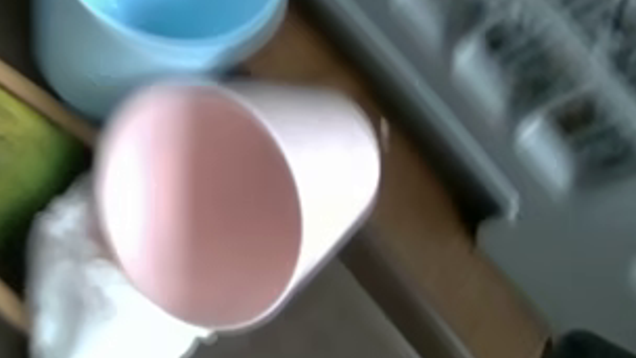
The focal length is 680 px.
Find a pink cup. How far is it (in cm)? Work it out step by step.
Location: (239, 166)
Endpoints: (97, 206), (369, 206)
Size in the image = 369 - 97 = 272 px
True size ≈ 8.7 cm
Distance from the camera = focal length * true size / size in the image = 680 * 8.7 / 272 = 21.7 cm
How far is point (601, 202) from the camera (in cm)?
26.4
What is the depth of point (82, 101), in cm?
24.8
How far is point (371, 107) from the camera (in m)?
0.330
